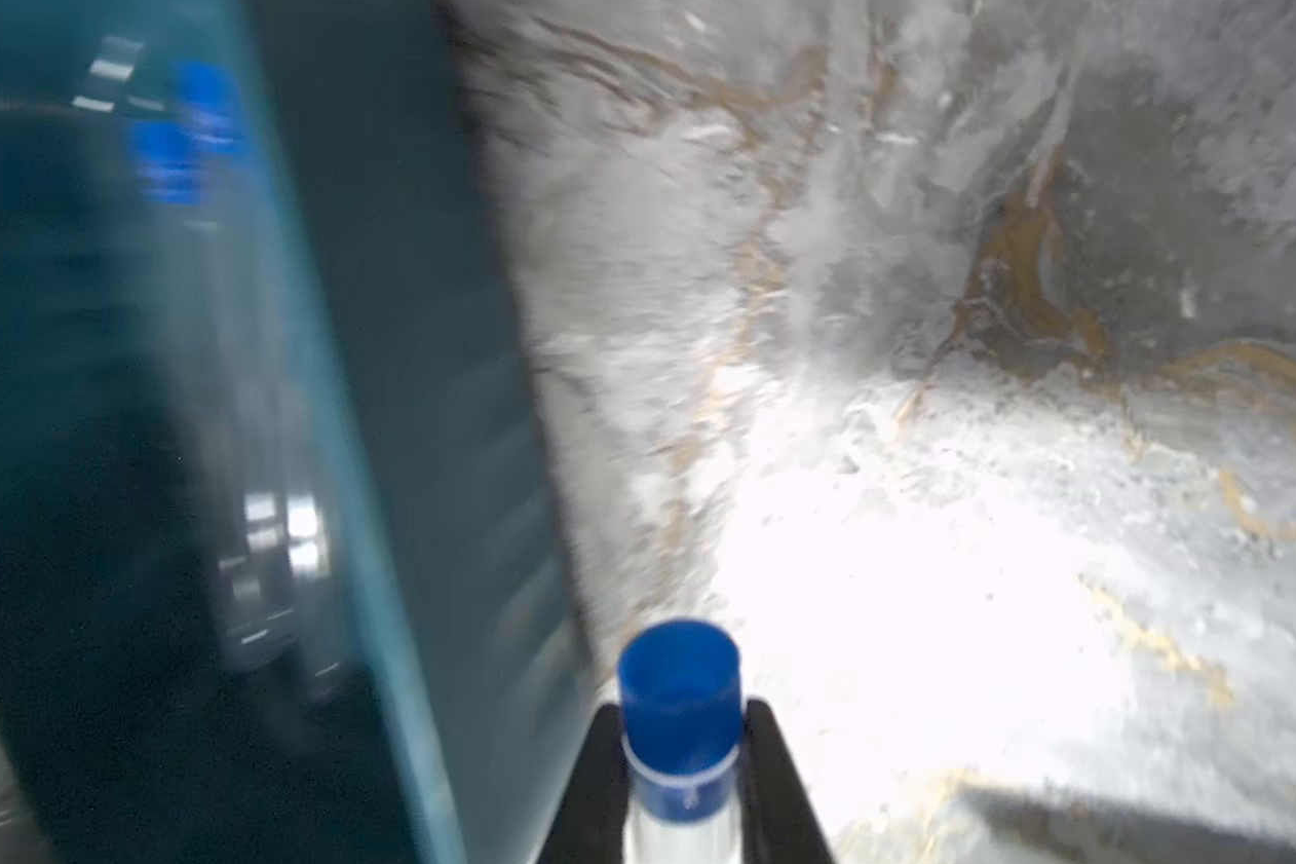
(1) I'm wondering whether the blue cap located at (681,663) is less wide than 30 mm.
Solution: Yes.
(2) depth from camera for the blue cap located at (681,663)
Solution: 83 mm.
